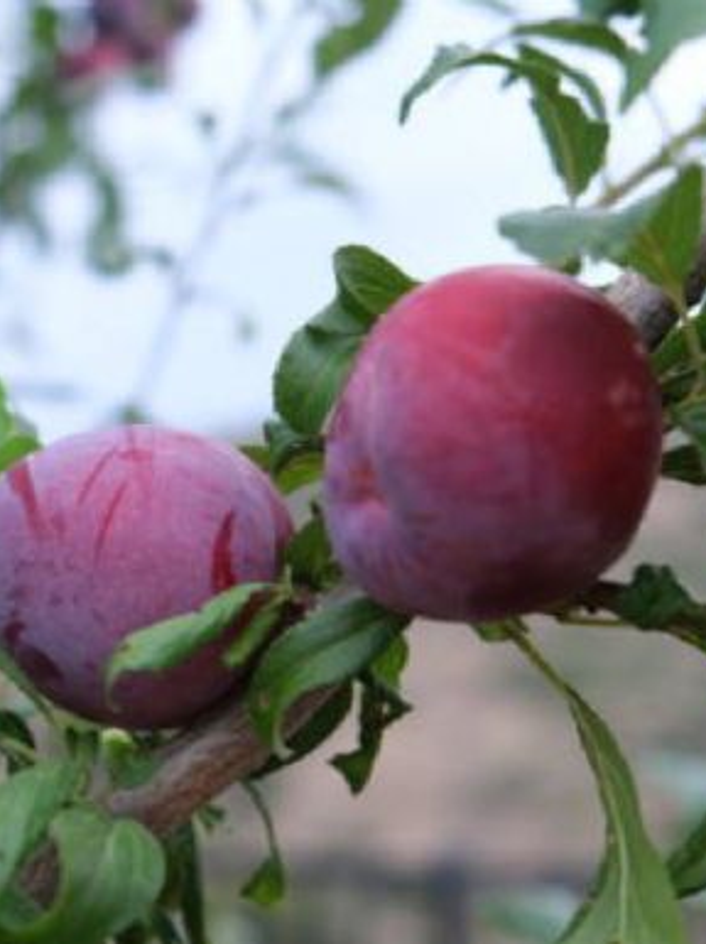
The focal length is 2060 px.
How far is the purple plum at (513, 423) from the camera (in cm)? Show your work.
Edges: (492, 266), (492, 619)
Real size ≈ 6.1 cm
Size in pixels = 619 - 266 = 353 px
Distance = focal length · real size / size in pixels = 2060 · 6.1 / 353 = 35.6 cm
